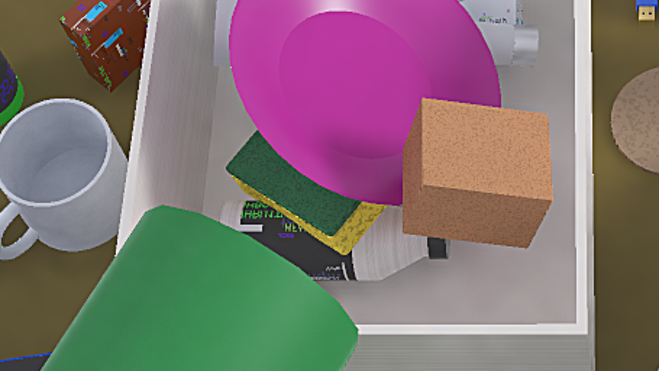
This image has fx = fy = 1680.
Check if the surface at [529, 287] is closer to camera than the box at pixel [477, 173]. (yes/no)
no
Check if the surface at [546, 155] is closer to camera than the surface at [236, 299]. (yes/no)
no
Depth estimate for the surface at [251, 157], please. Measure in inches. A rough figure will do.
48 inches
